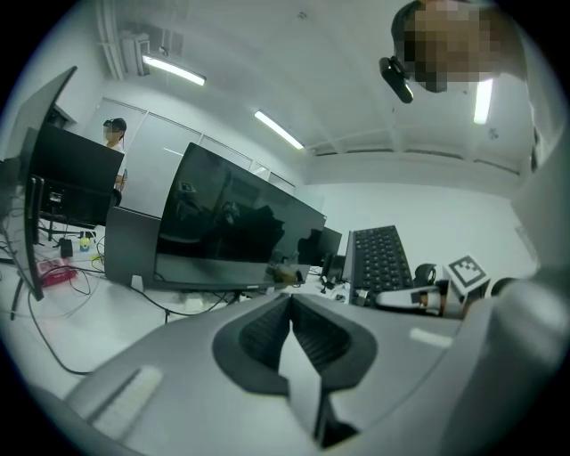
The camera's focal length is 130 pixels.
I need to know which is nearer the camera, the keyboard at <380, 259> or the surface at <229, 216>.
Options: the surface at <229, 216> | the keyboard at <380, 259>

the keyboard at <380, 259>

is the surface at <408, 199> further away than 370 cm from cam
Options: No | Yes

No

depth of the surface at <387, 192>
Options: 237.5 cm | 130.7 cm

237.5 cm

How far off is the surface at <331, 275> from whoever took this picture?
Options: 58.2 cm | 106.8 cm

106.8 cm

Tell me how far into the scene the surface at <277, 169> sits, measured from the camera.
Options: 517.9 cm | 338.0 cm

338.0 cm

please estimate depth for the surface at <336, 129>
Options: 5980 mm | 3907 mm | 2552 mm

2552 mm

